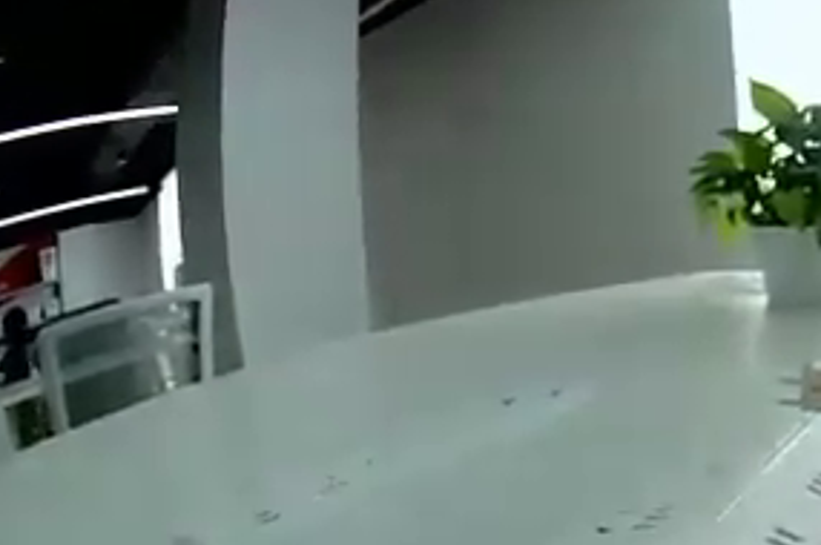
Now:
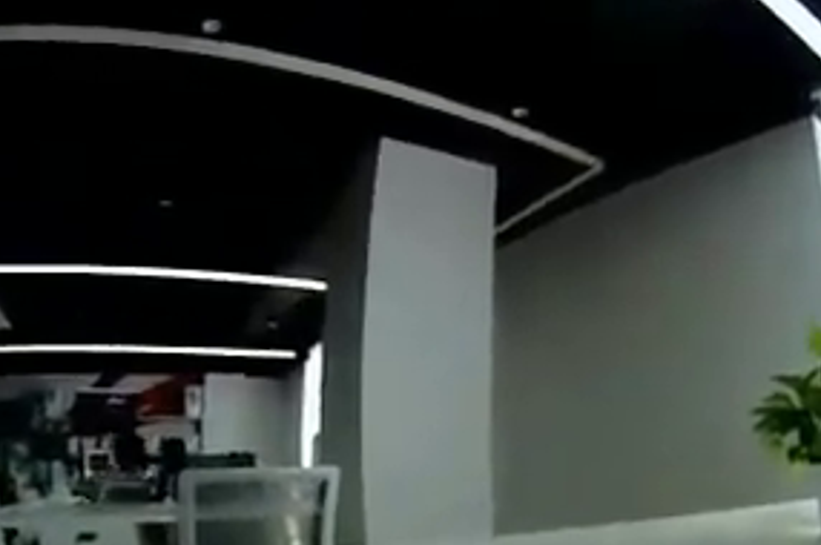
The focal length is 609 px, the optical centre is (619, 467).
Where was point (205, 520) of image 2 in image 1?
[72, 381]
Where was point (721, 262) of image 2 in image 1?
[611, 36]
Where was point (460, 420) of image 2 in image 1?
[331, 219]
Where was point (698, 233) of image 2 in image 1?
[586, 8]
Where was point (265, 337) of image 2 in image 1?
[116, 177]
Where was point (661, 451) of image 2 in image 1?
[547, 231]
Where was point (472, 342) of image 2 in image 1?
[339, 136]
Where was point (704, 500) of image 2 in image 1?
[596, 279]
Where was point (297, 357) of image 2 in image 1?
[150, 190]
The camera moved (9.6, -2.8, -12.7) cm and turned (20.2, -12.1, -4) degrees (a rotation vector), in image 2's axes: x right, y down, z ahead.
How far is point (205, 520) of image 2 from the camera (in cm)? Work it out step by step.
In image 1: (72, 381)
Lens distortion: too large to triangulate
Depth by eye ≈ 122.3 cm
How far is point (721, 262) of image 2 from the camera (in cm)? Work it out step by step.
In image 1: (611, 36)
Lens distortion: too large to triangulate
Depth by eye ≈ 277.1 cm
